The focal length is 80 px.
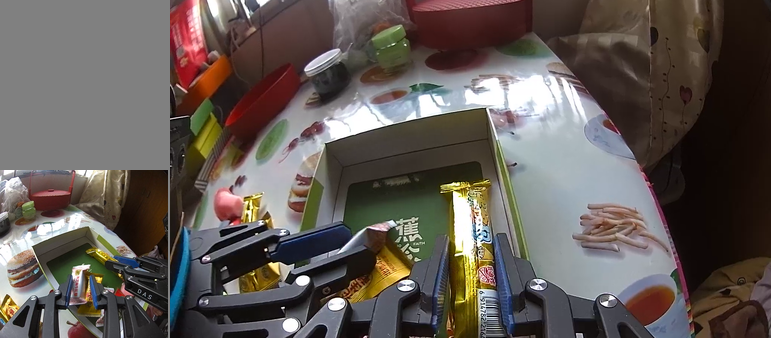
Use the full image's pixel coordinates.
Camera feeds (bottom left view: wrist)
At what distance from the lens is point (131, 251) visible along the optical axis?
0.801ft

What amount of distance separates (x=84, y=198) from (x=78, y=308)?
71.5 cm

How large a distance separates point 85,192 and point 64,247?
0.611m

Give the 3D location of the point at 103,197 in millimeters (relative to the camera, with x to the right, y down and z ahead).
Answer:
(155, -426, 477)

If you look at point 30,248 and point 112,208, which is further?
point 112,208

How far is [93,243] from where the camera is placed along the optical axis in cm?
21.2

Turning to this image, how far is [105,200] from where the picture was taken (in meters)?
0.483

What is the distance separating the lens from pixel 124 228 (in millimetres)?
798

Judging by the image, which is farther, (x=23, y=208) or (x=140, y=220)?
(x=140, y=220)

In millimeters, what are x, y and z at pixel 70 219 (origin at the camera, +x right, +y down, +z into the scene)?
(-49, -128, 272)

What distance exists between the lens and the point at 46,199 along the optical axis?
248 millimetres

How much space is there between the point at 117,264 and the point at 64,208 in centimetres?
34.5

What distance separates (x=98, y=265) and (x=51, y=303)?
13.3cm

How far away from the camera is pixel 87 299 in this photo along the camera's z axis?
0.353 feet

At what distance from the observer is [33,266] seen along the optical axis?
13.5 centimetres

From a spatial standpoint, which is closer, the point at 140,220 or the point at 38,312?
the point at 38,312

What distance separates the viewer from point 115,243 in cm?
24.3
